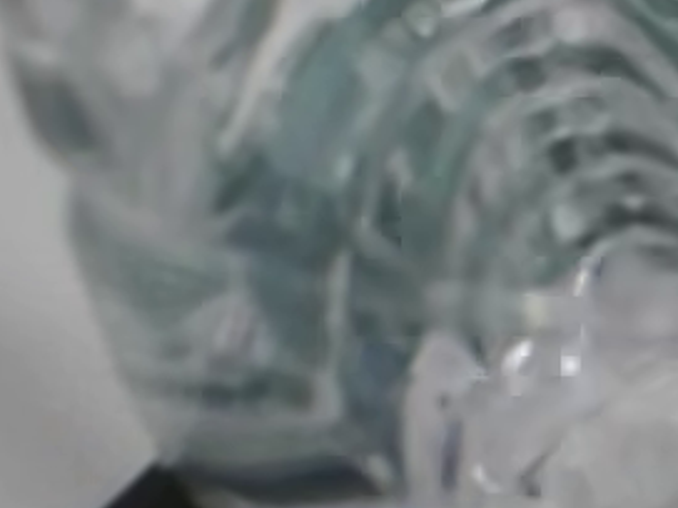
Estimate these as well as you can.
> What's the camera's distance to the spot at pixel [66, 481]?
About 0.216 metres from the camera.
> What's the depth to the spot at pixel [1, 210]?
Its depth is about 0.226 metres.
> distance camera the spot at pixel [28, 287]
Its depth is about 0.224 metres.
> how far away is the spot at pixel [76, 339] from the camera in this shot
Close to 0.228 metres.
